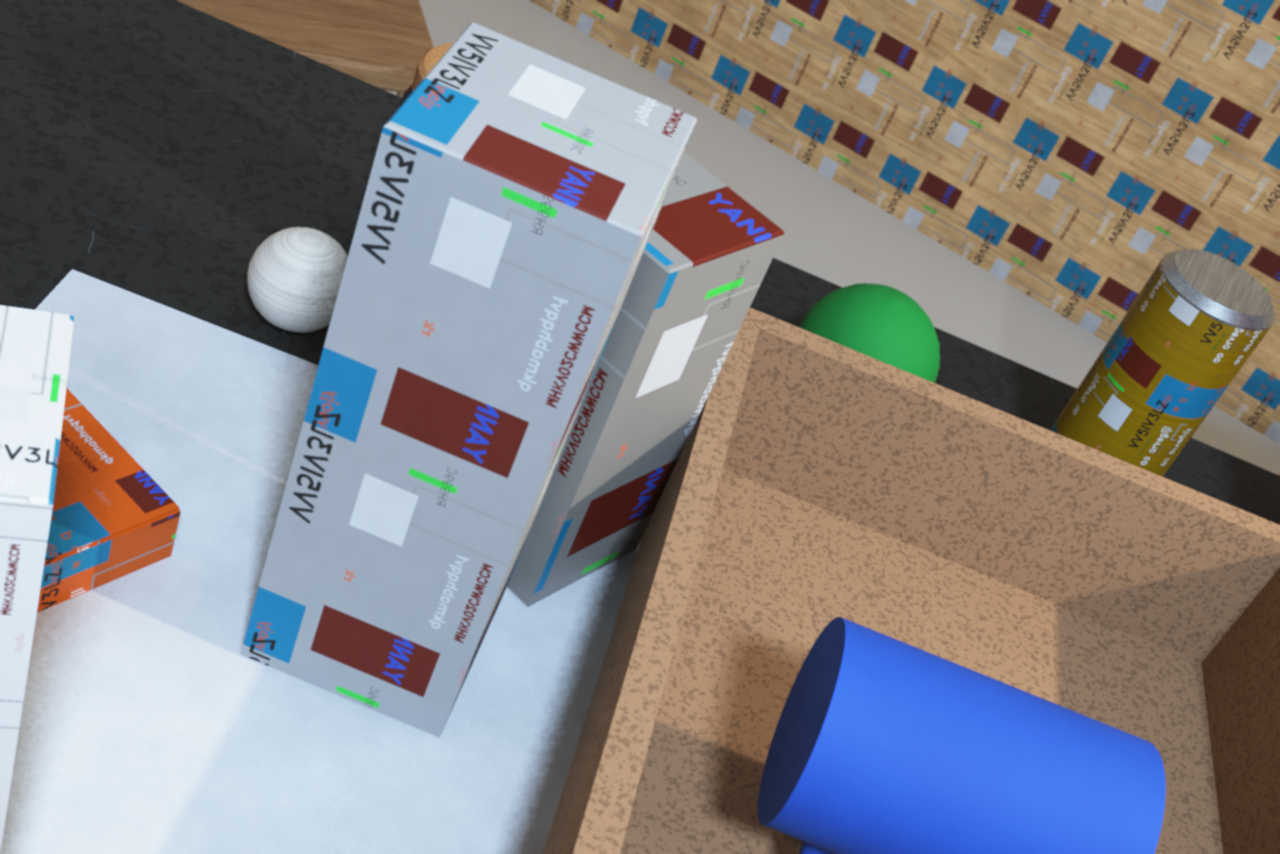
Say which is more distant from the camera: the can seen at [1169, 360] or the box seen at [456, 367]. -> The can
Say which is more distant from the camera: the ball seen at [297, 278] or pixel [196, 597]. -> The ball seen at [297, 278]
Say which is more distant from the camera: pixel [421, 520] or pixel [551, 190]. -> Pixel [421, 520]
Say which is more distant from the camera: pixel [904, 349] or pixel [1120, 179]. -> Pixel [1120, 179]
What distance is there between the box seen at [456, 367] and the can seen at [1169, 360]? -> 362 millimeters
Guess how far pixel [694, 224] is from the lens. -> 531 millimeters
